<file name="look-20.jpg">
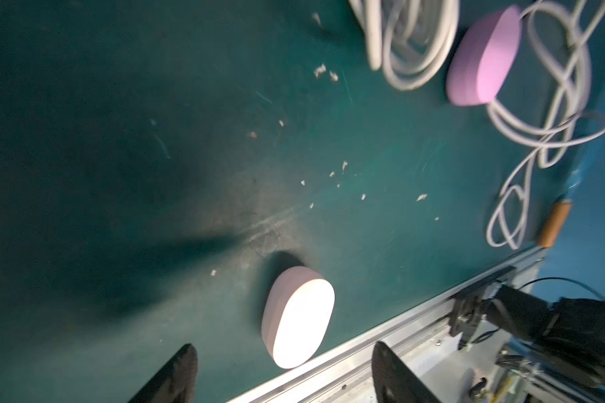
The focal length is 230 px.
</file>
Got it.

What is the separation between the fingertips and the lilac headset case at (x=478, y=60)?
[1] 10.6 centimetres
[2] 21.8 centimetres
2
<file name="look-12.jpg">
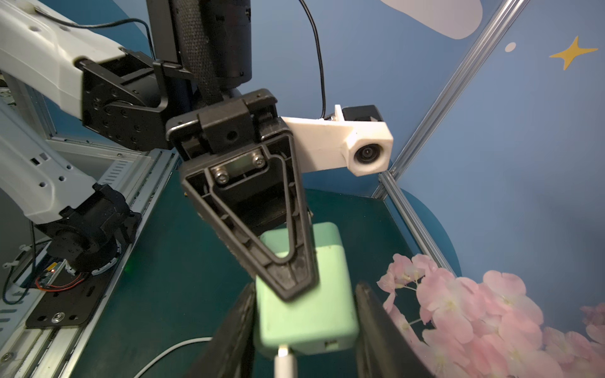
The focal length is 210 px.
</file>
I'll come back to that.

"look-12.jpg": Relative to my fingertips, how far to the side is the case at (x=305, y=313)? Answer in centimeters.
Left: 0.4 centimetres
